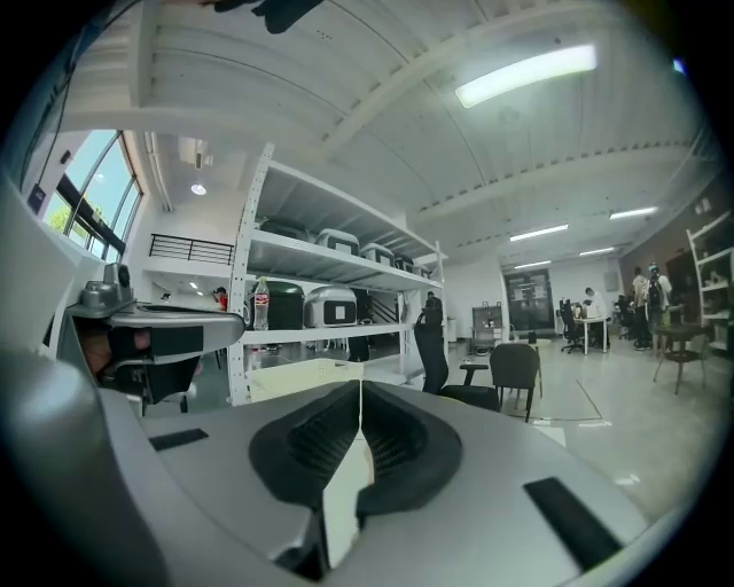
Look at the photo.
the point at (x=227, y=336) distance to camera: 0.12 m
true distance the point at (x=227, y=336) to the basket at pixel (x=301, y=373): 0.59 m
the basket at pixel (x=301, y=373) depth (from camera): 0.63 m
